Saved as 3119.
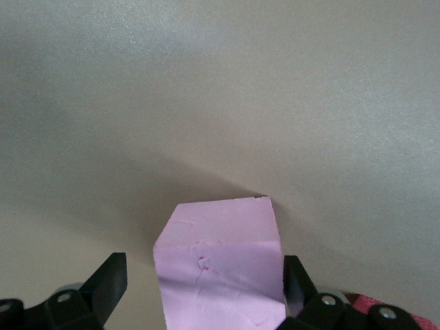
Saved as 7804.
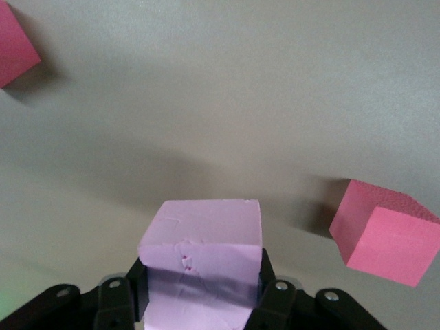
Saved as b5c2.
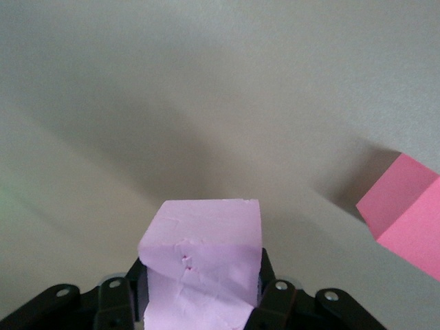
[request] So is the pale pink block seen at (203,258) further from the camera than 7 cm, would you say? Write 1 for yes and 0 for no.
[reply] 1
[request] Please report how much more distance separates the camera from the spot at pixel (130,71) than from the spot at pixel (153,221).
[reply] Roughly 10.3 cm farther from the camera.
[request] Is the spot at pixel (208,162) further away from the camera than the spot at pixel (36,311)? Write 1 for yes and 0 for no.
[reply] 1
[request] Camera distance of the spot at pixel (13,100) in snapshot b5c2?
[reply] About 28.8 cm.
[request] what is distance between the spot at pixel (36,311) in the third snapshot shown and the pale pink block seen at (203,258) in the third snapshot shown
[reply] I get 6.6 cm.
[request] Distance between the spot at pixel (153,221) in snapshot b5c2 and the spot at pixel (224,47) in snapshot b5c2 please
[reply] Roughly 15.9 cm.
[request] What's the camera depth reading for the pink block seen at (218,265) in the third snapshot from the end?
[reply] About 12.7 cm.
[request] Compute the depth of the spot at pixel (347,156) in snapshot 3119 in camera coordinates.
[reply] The camera is 16.8 cm from the spot at pixel (347,156) in snapshot 3119.
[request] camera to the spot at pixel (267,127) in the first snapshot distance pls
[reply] Depth: 16.8 cm.
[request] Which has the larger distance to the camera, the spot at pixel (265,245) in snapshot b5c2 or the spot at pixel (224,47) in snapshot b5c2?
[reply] The spot at pixel (265,245) in snapshot b5c2 is further away.
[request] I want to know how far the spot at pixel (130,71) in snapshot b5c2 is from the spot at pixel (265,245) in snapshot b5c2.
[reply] Best guess: 21.5 cm.
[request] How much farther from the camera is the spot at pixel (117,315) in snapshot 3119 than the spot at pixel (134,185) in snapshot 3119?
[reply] Something like 3.2 cm.
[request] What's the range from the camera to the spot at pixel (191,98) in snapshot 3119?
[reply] Close to 16.8 cm.
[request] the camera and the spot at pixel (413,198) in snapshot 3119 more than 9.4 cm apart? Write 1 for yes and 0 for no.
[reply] 1
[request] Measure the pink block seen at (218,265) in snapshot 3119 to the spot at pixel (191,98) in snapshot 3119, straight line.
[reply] That's roughly 10.0 cm.
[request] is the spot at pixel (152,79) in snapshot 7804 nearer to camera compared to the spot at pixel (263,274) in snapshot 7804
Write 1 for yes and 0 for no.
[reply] 0
